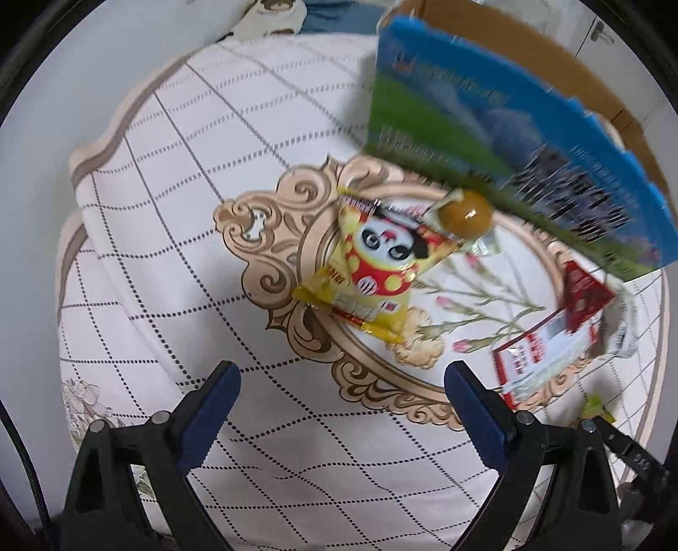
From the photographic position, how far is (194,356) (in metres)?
0.18

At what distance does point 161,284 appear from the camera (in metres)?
0.18

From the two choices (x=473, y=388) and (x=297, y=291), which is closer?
(x=473, y=388)

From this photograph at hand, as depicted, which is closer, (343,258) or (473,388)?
(473,388)

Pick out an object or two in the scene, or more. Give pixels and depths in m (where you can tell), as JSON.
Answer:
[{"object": "cardboard box", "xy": [509, 140]}, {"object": "yellow panda-print snack pouch", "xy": [377, 271]}, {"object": "red-and-white flat packet", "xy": [555, 331], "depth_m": 0.162}]

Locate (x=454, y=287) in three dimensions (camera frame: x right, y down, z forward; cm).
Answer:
(8.4, 0.1, 17.5)

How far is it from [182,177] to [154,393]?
192 millimetres

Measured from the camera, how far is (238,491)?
0.17 metres

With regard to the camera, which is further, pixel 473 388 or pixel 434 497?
pixel 434 497

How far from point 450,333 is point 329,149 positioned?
0.17 metres

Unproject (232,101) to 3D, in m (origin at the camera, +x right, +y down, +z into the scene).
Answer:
(-0.101, -0.176, 0.190)

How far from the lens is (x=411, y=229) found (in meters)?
0.17

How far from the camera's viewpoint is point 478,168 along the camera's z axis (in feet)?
0.53

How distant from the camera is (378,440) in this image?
0.575 feet

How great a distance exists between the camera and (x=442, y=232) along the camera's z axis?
0.17 m

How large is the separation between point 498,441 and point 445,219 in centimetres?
15.1

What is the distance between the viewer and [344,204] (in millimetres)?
178

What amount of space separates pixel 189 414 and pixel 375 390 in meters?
0.14
